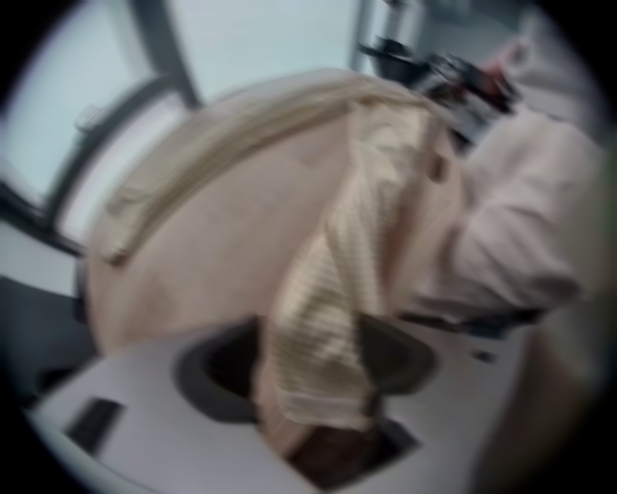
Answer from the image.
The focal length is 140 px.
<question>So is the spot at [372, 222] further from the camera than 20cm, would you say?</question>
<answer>Nope.</answer>
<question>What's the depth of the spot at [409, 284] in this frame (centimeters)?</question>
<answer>~13.0cm.</answer>
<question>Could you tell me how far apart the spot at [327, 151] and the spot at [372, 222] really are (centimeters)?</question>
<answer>~15.1cm.</answer>
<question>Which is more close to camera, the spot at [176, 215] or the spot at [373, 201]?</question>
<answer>The spot at [373, 201].</answer>
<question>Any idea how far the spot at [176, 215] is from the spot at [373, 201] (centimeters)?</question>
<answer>~24.5cm.</answer>
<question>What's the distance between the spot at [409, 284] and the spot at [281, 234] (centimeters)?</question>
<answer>~14.3cm.</answer>
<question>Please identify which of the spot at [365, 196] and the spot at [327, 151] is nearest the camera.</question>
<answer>The spot at [365, 196].</answer>
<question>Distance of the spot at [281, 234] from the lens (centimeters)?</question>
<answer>~14.8cm.</answer>
